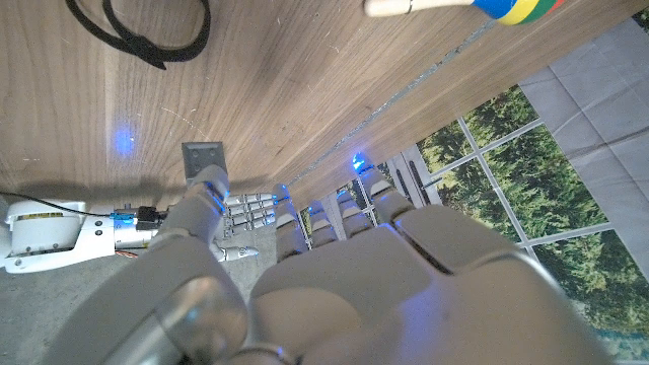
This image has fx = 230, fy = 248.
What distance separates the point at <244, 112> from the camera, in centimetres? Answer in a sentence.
The distance from the camera to the point at <244, 112> is 30.3 centimetres.
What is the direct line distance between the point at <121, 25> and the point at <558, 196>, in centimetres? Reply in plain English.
Straight-line distance, the point at <121, 25> to the point at <558, 196>: 65.8 centimetres.
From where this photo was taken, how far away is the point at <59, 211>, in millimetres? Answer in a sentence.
From where the picture was taken, the point at <59, 211> is about 309 millimetres away.
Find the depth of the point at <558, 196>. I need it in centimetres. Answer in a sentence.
The point at <558, 196> appears at a camera distance of 42.2 centimetres.
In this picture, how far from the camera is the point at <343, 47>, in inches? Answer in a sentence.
In camera coordinates, the point at <343, 47> has a depth of 9.9 inches.
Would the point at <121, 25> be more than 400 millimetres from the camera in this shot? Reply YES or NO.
NO
